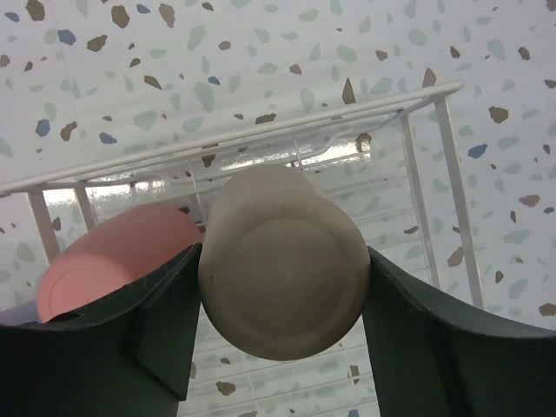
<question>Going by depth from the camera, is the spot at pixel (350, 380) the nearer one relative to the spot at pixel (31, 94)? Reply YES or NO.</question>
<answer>NO.</answer>
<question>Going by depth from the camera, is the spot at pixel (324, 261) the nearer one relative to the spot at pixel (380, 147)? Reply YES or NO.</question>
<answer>YES.</answer>
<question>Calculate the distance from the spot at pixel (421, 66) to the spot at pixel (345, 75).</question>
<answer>About 2.8 inches.</answer>
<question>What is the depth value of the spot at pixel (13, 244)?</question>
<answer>Roughly 12.2 inches.</answer>
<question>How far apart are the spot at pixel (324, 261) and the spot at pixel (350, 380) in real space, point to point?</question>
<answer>Approximately 10.8 inches.</answer>
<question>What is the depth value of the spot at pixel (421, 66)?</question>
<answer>12.2 inches, roughly.</answer>
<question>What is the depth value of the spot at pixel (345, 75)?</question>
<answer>That's 12.1 inches.</answer>
